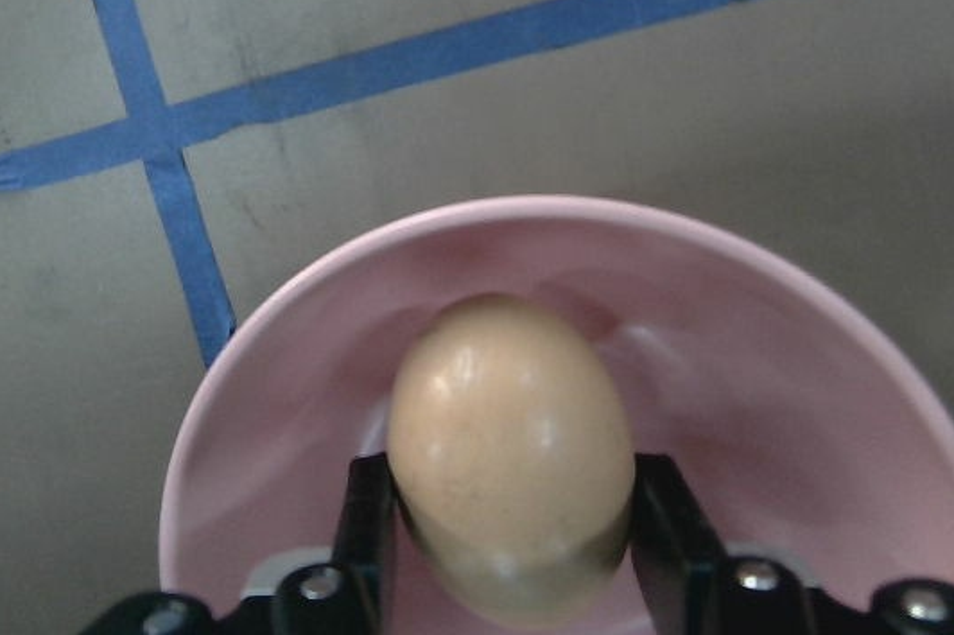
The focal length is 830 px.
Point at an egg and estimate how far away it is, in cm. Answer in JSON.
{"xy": [510, 438], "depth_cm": 14.3}
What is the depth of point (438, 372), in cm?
15.2
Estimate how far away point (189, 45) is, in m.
0.188
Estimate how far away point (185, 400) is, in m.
0.202
